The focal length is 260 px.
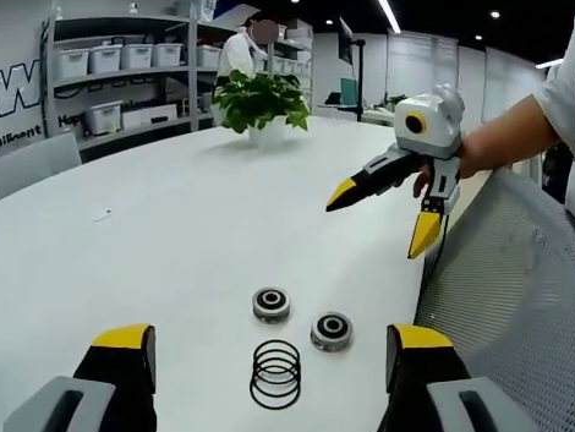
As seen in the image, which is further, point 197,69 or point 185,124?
point 185,124

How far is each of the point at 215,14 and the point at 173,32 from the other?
0.984 metres

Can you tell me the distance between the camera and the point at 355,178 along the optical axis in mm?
324

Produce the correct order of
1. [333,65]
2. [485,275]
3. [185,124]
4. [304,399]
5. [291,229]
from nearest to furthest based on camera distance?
[304,399] < [485,275] < [291,229] < [185,124] < [333,65]

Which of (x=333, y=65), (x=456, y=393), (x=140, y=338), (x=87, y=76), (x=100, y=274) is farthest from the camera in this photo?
(x=333, y=65)

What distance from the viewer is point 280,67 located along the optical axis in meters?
3.612

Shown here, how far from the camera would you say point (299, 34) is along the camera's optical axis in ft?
12.301

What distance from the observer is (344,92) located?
198.0 cm

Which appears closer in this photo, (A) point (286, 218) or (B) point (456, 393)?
(B) point (456, 393)

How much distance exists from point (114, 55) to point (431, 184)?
2349 millimetres

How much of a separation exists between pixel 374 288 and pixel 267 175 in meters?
0.452

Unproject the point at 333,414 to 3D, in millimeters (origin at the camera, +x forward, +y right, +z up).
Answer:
(172, 40, -170)

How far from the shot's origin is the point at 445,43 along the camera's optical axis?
3752mm

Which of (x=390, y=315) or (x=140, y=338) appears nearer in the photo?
(x=140, y=338)

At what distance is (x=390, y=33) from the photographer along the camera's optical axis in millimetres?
4270

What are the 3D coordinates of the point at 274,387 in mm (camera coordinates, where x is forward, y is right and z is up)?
(197, -11, -154)

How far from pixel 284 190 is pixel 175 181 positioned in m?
0.296

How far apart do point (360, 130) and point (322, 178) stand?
0.938 metres

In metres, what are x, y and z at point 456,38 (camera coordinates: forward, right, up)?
(3.566, 3.563, 3.651)

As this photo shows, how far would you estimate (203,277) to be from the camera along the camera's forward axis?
0.326m

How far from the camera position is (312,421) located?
0.544 feet

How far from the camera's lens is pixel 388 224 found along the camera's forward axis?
46.2cm

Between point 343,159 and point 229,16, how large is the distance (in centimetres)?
357.4
